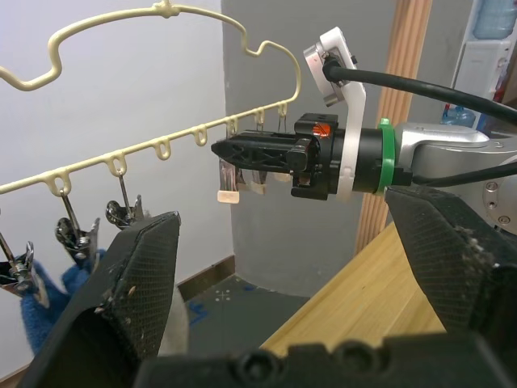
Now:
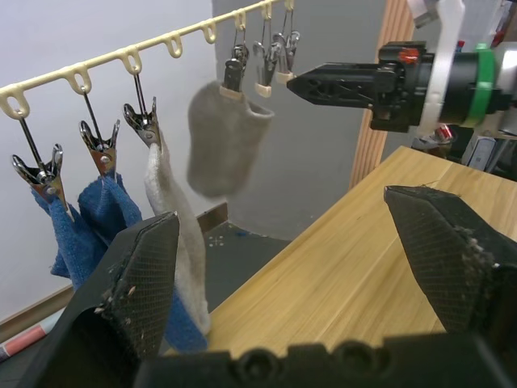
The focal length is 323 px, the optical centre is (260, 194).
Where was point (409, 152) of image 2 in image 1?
hidden
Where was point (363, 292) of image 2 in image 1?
hidden
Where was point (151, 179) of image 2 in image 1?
hidden
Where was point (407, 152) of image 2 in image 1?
hidden
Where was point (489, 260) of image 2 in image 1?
on the gripper
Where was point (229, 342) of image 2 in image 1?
out of view
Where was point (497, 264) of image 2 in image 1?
on the gripper
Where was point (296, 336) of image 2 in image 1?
out of view
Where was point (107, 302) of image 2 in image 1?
on the gripper
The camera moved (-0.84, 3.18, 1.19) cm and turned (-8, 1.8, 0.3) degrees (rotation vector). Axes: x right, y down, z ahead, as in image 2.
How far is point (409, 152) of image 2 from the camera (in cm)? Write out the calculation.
Same point in image 1: hidden, so can't triangulate
Depth by eye ~ 58.9 cm
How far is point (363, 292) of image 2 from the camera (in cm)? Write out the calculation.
Same point in image 1: hidden, so can't triangulate
Depth by eye ~ 34.6 cm
